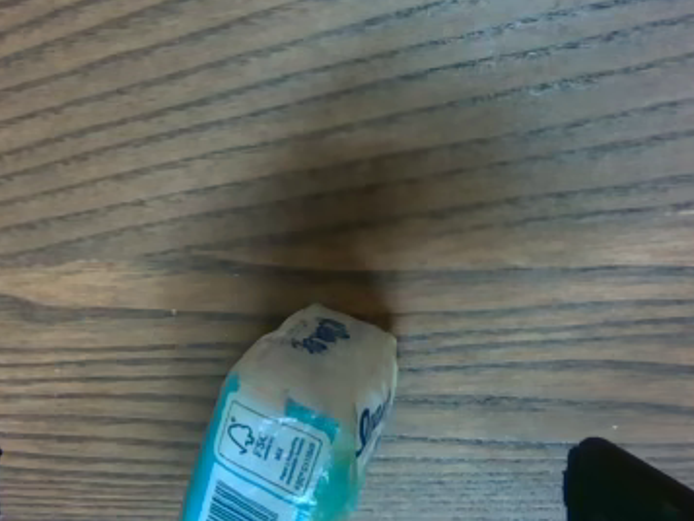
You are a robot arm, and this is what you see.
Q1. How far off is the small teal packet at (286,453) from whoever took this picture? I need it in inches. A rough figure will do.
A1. Approximately 4 in

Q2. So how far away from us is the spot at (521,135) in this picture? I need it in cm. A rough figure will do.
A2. Approximately 14 cm

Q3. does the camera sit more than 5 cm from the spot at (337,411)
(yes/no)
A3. Yes

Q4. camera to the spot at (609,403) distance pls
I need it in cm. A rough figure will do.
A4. Approximately 15 cm

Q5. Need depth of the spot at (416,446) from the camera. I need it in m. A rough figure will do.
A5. Approximately 0.16 m

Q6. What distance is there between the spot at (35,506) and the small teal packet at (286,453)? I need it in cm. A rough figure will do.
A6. Approximately 11 cm

